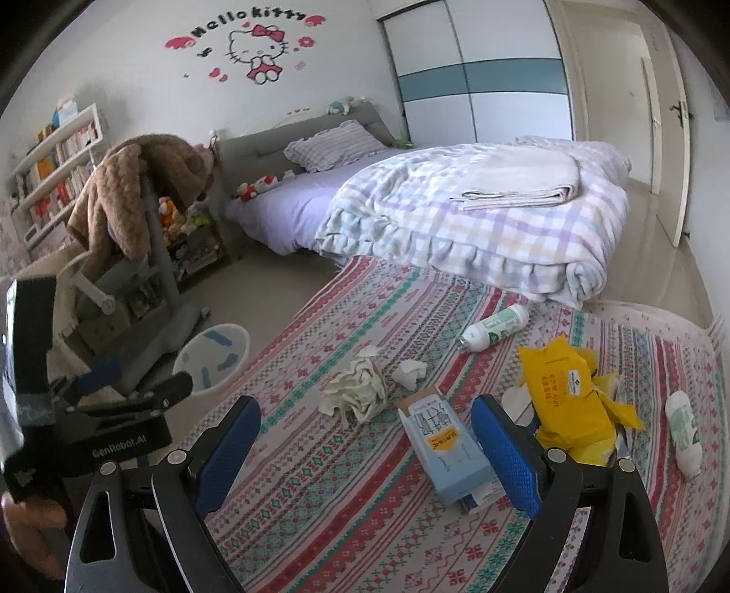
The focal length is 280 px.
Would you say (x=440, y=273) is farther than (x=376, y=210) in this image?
No

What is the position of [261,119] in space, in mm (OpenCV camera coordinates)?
(-800, -1513, 1625)

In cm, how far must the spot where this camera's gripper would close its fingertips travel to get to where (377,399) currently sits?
19.8

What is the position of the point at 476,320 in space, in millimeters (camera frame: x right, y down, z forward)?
(165, 3, 400)

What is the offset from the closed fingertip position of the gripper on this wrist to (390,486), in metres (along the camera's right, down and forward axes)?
(0.022, 0.129, 0.112)

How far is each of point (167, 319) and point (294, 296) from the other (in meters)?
0.651

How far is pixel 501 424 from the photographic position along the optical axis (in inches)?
3.43

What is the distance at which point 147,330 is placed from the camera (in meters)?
1.085

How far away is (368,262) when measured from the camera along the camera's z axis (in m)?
0.590

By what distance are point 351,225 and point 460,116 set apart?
233.5cm

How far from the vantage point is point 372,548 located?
191mm

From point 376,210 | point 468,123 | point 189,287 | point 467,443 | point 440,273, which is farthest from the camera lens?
point 468,123

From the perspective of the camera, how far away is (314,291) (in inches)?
46.88

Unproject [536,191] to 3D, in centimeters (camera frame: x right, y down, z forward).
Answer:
(24.8, -18.6, 32.4)

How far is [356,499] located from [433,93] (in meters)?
3.031

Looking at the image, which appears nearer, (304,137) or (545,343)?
(545,343)

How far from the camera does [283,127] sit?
1666mm

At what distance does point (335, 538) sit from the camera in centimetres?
20.3

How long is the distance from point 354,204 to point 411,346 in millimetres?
382

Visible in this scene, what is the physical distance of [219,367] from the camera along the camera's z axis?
0.587 m

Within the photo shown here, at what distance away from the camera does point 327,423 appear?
314mm

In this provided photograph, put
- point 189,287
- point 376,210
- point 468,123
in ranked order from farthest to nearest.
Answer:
point 468,123, point 189,287, point 376,210

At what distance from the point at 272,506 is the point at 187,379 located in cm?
17.3

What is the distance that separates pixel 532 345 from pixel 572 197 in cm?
22.8

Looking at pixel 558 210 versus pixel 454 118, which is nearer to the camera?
pixel 558 210

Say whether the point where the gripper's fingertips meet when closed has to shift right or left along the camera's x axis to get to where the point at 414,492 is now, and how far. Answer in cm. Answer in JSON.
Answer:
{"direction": "right", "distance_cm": 4.6}

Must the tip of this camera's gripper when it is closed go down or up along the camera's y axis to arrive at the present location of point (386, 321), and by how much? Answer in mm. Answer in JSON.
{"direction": "up", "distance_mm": 32}
